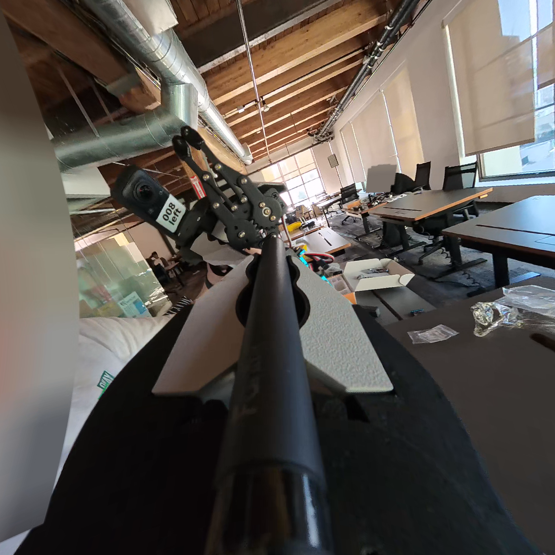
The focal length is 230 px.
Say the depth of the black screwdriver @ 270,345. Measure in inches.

Its depth is about 2.4 inches.

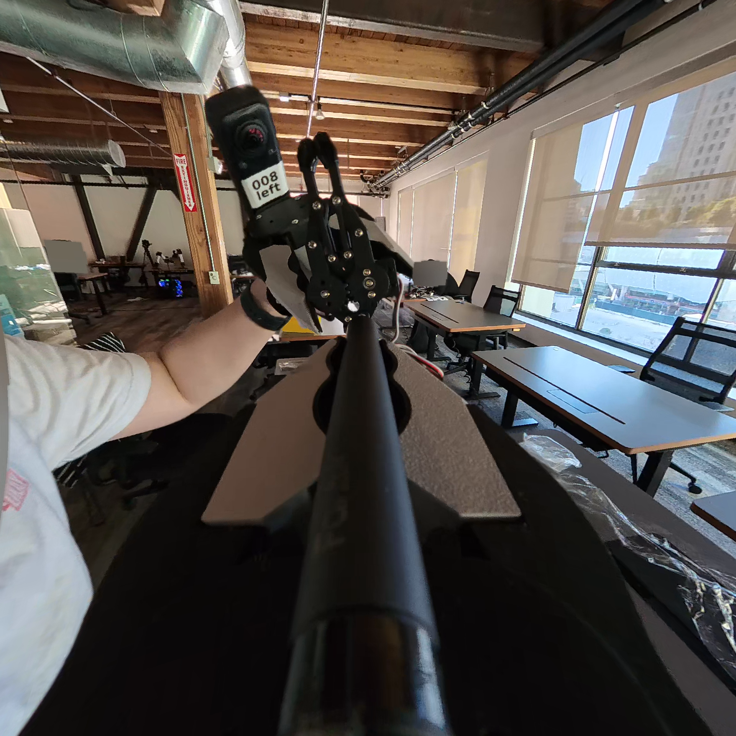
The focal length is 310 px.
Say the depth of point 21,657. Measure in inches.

Its depth is about 8.3 inches.

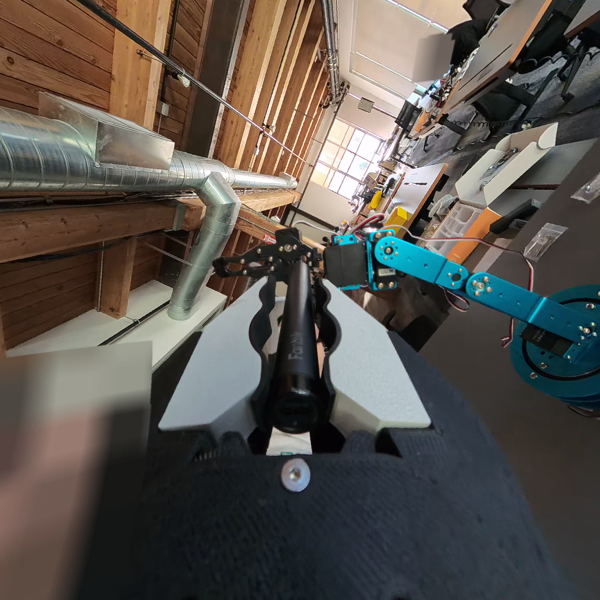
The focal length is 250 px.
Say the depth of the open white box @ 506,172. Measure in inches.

Its depth is about 41.3 inches.

